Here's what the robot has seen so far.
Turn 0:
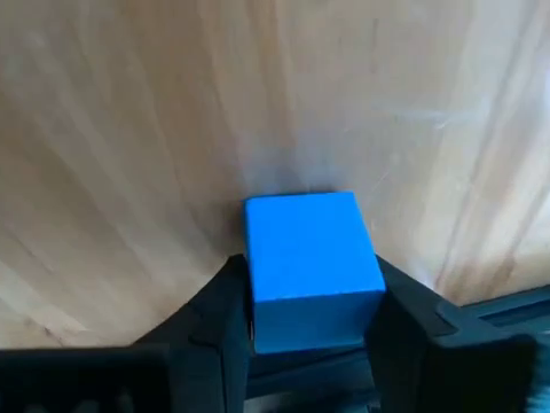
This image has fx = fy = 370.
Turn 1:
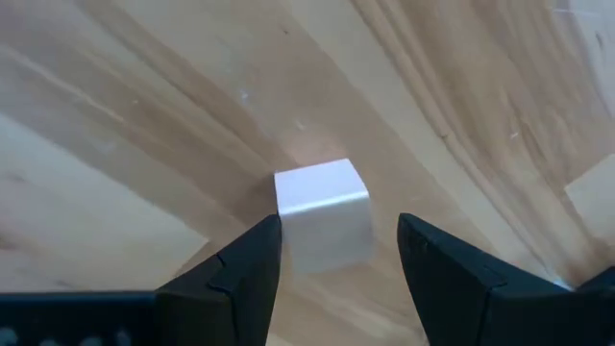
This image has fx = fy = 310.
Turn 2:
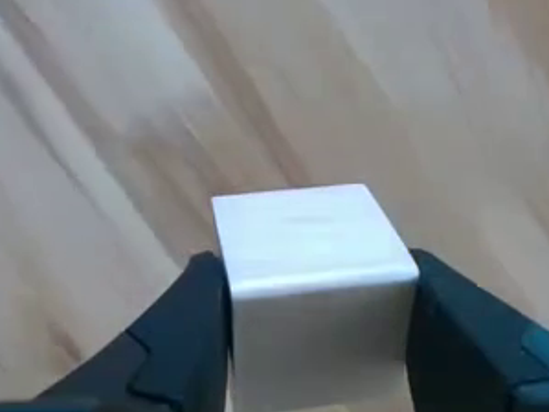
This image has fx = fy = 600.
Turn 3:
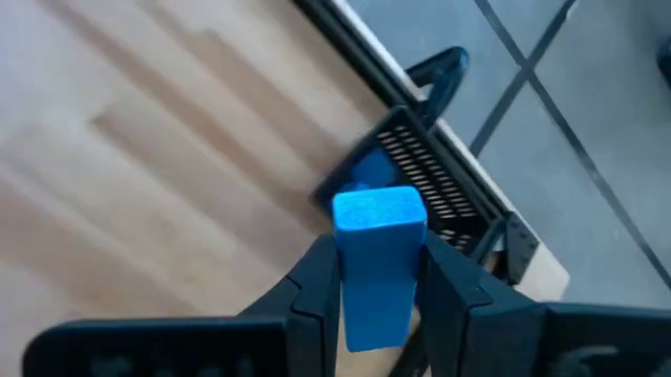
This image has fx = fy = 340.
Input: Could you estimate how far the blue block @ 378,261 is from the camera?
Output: 9.8cm.
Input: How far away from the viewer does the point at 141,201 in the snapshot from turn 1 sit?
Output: 12.2cm.
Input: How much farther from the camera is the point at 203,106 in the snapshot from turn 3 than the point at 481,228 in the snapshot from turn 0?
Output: 13.4cm.
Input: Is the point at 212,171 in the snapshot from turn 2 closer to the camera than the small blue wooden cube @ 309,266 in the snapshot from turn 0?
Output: No.
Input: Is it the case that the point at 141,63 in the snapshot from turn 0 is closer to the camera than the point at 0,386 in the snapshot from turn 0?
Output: No.
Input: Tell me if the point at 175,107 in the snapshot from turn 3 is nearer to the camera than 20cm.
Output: No.
